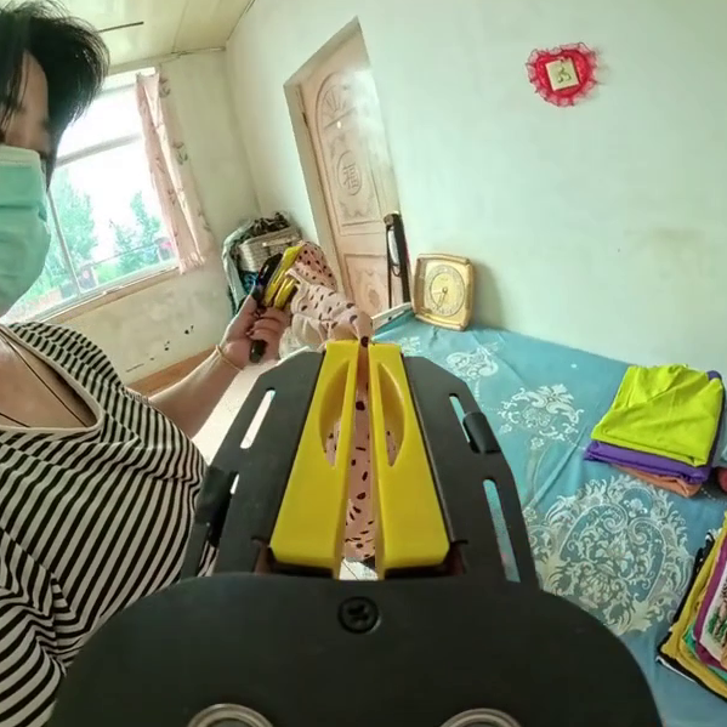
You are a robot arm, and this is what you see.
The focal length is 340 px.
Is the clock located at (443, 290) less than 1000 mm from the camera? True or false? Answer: false
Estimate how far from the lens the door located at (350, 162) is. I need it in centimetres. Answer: It's roughly 221.9 cm from the lens.
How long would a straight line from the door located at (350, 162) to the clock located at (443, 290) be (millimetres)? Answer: About 1262 mm apart.
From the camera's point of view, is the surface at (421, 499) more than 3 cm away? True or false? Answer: true
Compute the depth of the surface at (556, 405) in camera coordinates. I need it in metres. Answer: 1.076 m from the camera.
